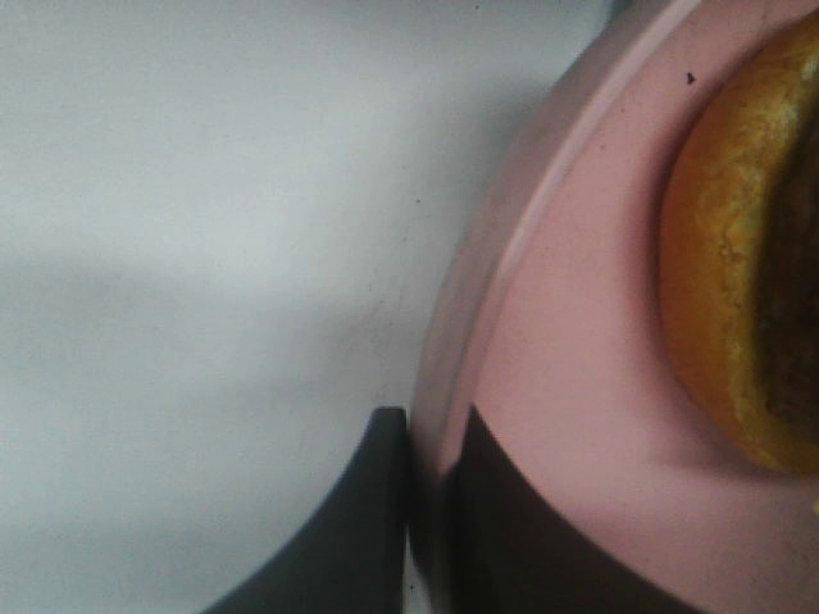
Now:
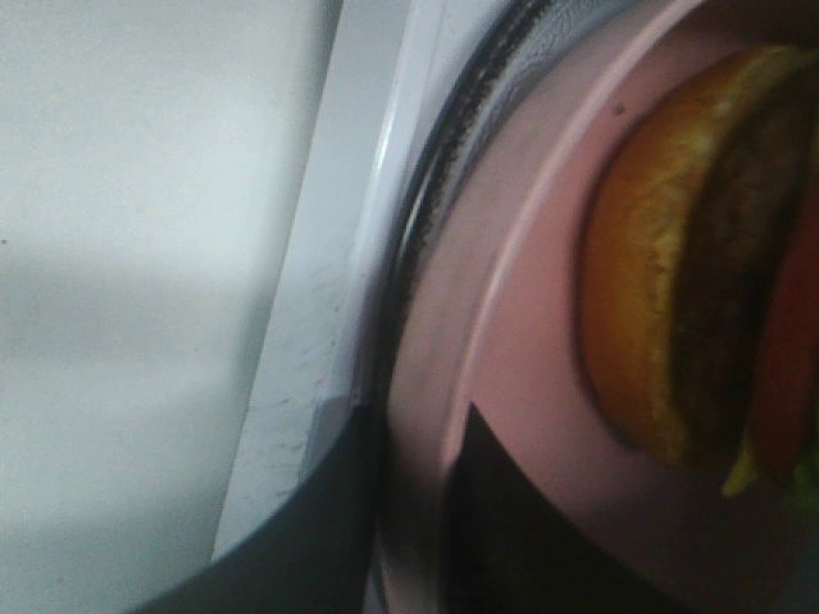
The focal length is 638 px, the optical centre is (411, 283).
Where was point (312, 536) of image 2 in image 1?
on the gripper
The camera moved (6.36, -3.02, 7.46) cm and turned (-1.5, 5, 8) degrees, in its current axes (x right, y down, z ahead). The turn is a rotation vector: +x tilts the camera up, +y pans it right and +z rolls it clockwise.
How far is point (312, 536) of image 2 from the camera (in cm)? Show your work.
In image 1: it moves with the camera, so can't triangulate
Depth by eye ≈ 7.3 cm
